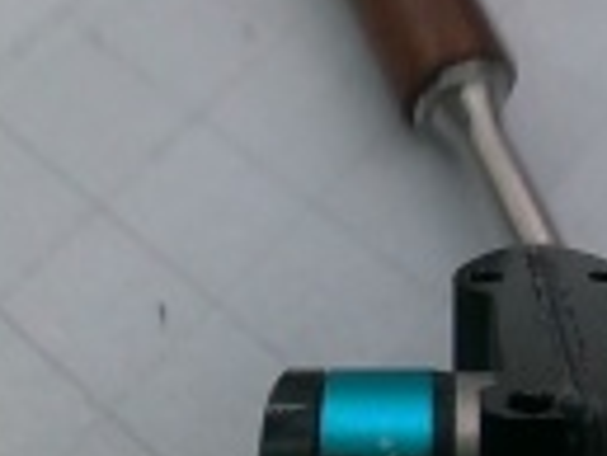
How far does the surface at <30, 82> lie from the point of view of this shot (inches)? Use a full sentence. The surface at <30, 82> lies at roughly 6.3 in from the camera.
Need depth of the surface at <25, 378> from the camera. (Unit: inches) Tell me briefly. The surface at <25, 378> is at a depth of 5.4 in.
What's the distance to the surface at <510, 303> from the camera position (inches)? Use a full sentence. The distance from the camera to the surface at <510, 303> is 3.4 in.
What's the distance to the surface at <519, 58> from the camera position (inches)? Tell me briefly. The depth at the surface at <519, 58> is 6.0 in.
Please report the distance between the lens and the surface at <510, 49>. (Unit: inches) Use a full sentence. Looking through the camera, the surface at <510, 49> is about 6.0 in away.
What depth does the camera see the surface at <44, 129> at (inches)? Tell me briefly. The surface at <44, 129> sits 6.2 in from the camera.
Please report the distance between the lens and the surface at <317, 72>. (Unit: inches) Tell me briefly. The surface at <317, 72> is at a depth of 6.1 in.
Taking depth into account, what's the distance between the surface at <519, 58> and the surface at <510, 49> (inches)? Use a full sentence. A string stretched from the surface at <519, 58> to the surface at <510, 49> would measure 0.1 in.
